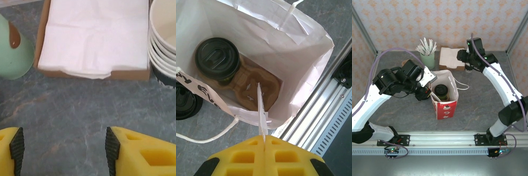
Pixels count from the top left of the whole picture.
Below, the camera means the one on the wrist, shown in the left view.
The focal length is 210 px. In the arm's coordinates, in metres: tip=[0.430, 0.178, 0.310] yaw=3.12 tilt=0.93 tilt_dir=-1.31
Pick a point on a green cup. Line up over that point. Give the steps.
Green cup: pixel (0, 52)
Spot straight below the gripper: (124, 147)
Gap right in the image ≈ -0.189 m
Gap up in the image ≈ 0.156 m
Image right, in the arm's axes = (cos(yaw), sin(yaw)) = (cos(3.12), sin(3.12)) = (-1.000, 0.022)
Image up, in the arm's axes = (-sin(yaw), cos(yaw)) = (-0.022, -1.000)
Move = gap right × image right + gap up × image up = -0.189 × (-1.000, 0.022) + 0.156 × (-0.022, -1.000) = (0.186, -0.160) m
Target = tip + move = (0.430, 0.178) + (0.186, -0.160) = (0.616, 0.018) m
Length of the move = √(0.186² + (-0.160)²) = 0.245 m
Lined up to begin with (within 0.02 m)? 0.245 ≥ 0.02, so no
